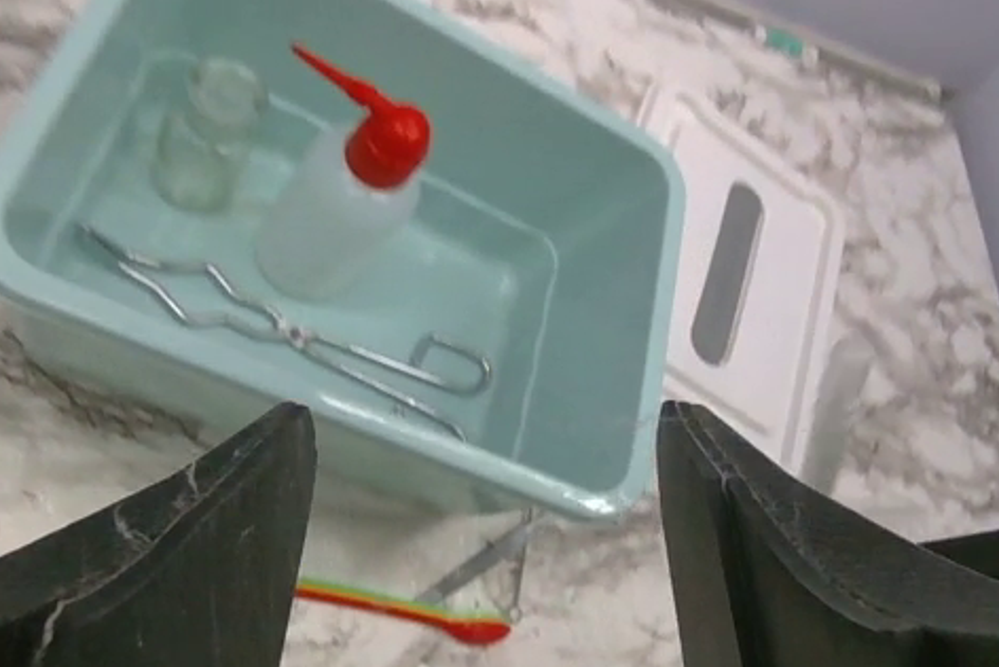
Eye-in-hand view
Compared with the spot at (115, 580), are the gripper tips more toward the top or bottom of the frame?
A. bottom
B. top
B.
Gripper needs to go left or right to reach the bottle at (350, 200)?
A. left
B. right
A.
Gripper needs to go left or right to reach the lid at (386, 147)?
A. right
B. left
B.
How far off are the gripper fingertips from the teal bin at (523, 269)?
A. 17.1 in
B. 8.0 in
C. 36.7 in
A.
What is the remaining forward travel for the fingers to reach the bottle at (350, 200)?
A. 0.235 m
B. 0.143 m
A.
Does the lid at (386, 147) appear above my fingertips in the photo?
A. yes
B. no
A.
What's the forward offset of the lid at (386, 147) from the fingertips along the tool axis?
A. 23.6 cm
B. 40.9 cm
A.
